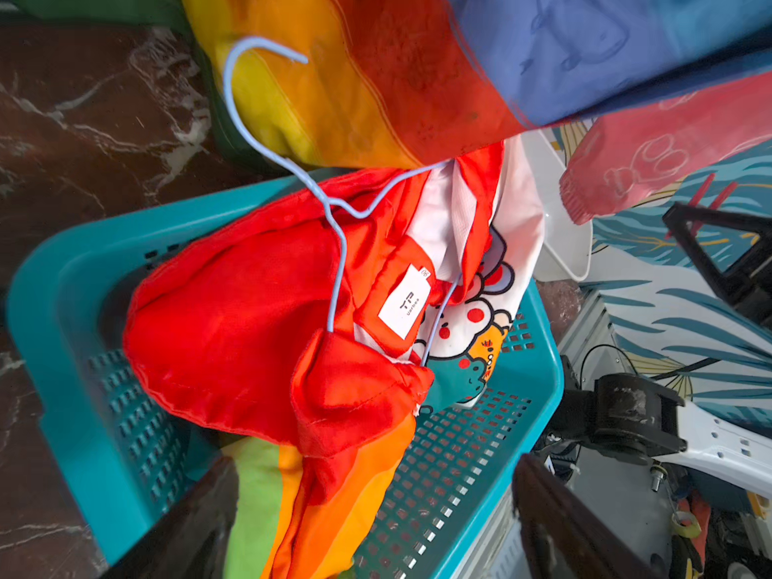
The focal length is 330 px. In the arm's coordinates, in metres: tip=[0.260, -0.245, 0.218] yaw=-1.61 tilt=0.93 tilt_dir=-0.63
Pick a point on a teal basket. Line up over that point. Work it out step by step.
Teal basket: at (126, 493)
Where the gripper would land: (243, 421)
Offset right in the image ≈ -0.053 m
Offset up in the image ≈ -0.019 m
Image right, in the arm's axes = (cos(yaw), sin(yaw)) = (cos(-1.61), sin(-1.61)) = (-0.039, -0.999)
Image up, in the arm's axes = (-sin(yaw), cos(yaw)) = (0.999, -0.039)
Move = offset right × image right + offset up × image up = -0.053 × (-0.039, -0.999) + (-0.019) × (0.999, -0.039) = (-0.017, 0.054) m
New position = tip + move = (0.260, -0.245) + (-0.017, 0.054) = (0.243, -0.191) m
Distance to move = √((-0.017)² + 0.054²) = 0.057 m
Lined up before the move (within 0.02 m)? 0.057 ≥ 0.02, so no
